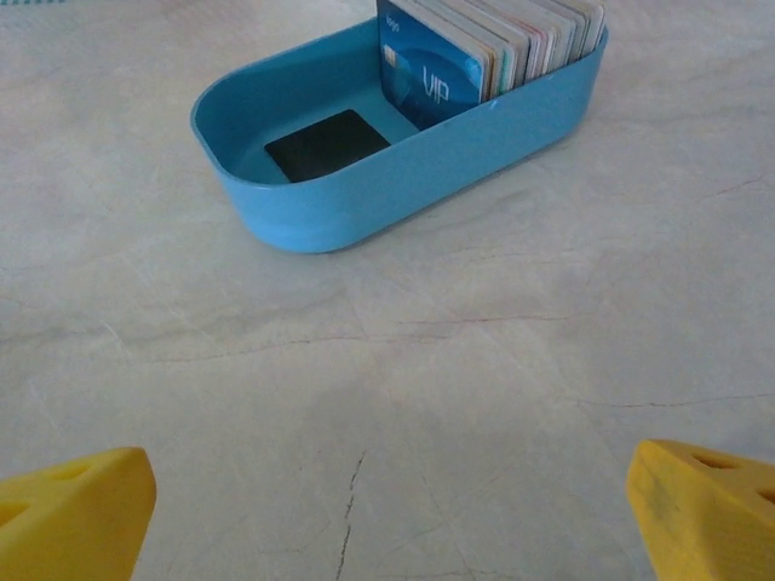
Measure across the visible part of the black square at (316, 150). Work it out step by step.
Physical size ≈ 5.3 cm
Opposite edges: (280, 166), (372, 126)
Size in pixels = √((372 - 280)² + (166 - 126)²) = 100 px
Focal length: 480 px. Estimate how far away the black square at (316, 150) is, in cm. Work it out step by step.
Distance from the camera = focal length · physical size / size in pixels = 480 · 5.3 / 100 = 25.4 cm
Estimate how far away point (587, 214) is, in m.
0.21
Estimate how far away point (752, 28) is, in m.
0.29
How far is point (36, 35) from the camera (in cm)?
38.7
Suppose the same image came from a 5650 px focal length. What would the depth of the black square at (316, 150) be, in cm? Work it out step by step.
Distance from the camera = focal length · physical size / size in pixels = 5650 · 5.3 / 100 = 299.4 cm
